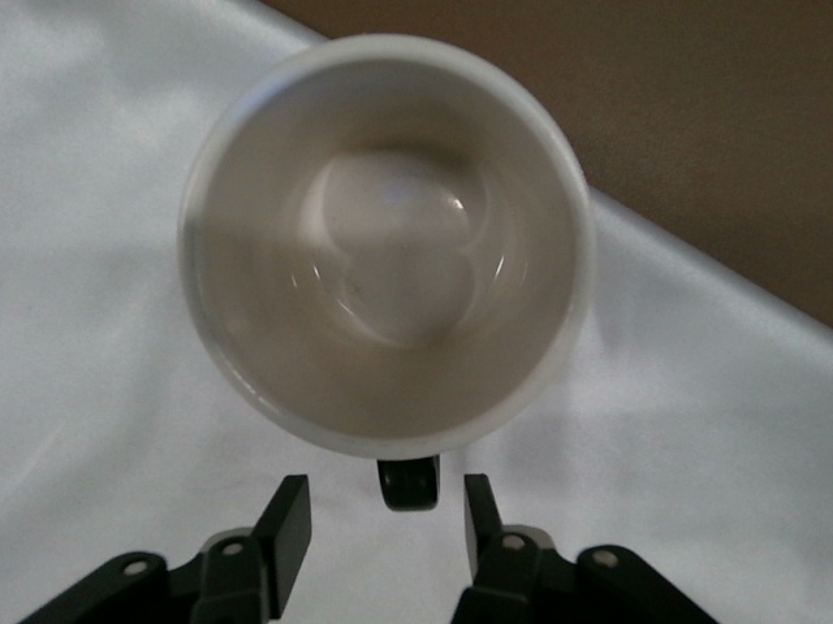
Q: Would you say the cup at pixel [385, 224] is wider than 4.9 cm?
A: yes
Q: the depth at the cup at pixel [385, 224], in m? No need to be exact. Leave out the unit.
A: 0.19
